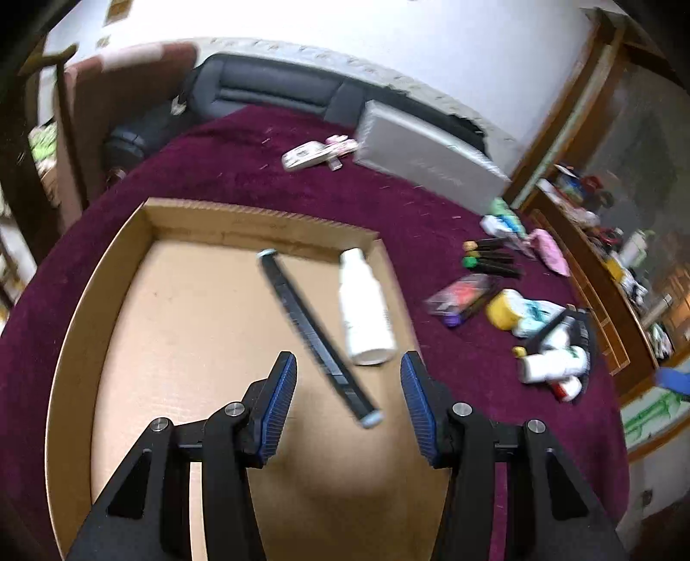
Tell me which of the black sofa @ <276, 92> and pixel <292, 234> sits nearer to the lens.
pixel <292, 234>
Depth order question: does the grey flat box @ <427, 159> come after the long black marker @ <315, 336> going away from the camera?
Yep
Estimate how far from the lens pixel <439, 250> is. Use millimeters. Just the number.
317
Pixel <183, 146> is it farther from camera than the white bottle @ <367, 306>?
Yep
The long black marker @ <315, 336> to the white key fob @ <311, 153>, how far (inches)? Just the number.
11
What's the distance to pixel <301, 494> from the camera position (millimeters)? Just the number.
109
